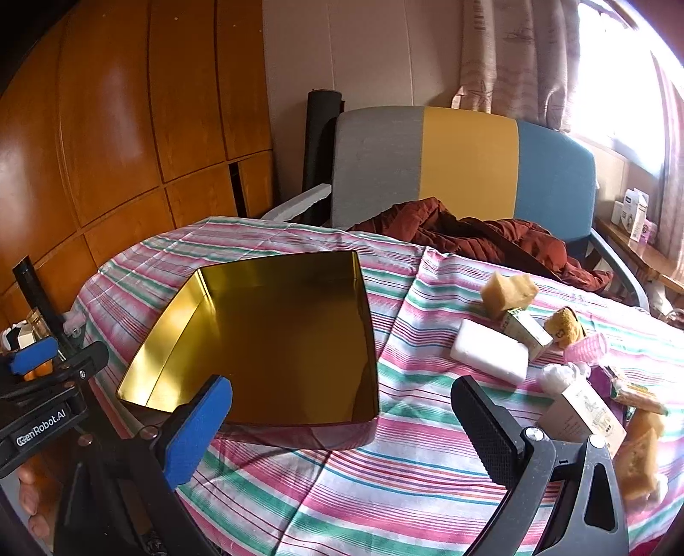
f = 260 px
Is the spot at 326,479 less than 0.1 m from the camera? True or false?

False.

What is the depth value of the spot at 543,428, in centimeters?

Somewhere near 18.8 cm.

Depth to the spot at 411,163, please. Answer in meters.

Roughly 0.887 m.

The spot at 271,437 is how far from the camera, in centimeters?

19.0 cm from the camera.

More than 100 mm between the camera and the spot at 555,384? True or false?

True.

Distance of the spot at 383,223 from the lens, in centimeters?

Roughly 64.1 cm from the viewpoint.

